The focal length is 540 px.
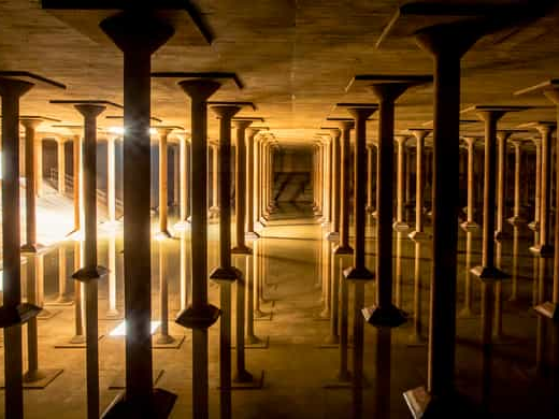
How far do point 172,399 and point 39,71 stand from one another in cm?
567

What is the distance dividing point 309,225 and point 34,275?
44.5 feet

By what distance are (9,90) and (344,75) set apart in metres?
5.70

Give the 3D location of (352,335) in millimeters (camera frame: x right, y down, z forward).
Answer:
(1145, 1989, 8397)

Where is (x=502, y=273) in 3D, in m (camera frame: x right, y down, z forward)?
(5.51, 1.58, 12.95)

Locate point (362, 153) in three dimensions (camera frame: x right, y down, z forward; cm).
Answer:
(192, -130, 1225)

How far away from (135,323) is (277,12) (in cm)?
356

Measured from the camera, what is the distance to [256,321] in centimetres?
930

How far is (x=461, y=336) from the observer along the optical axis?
27.4 feet

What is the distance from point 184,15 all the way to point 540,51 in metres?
4.44

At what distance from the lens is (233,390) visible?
20.7ft

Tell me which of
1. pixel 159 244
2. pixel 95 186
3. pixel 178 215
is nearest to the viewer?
pixel 95 186

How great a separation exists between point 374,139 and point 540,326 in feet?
63.7

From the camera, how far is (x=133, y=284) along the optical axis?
233 inches

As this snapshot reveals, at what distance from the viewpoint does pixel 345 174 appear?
14500 mm

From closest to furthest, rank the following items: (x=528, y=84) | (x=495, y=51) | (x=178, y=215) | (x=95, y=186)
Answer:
(x=495, y=51), (x=528, y=84), (x=95, y=186), (x=178, y=215)

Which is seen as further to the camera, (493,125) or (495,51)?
(493,125)

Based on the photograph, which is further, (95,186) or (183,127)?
(183,127)

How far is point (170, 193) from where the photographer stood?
4045 cm

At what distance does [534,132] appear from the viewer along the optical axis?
69.4ft

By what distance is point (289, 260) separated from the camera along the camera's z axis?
15.6 m

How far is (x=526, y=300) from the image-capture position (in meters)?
10.6

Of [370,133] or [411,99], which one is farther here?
[370,133]
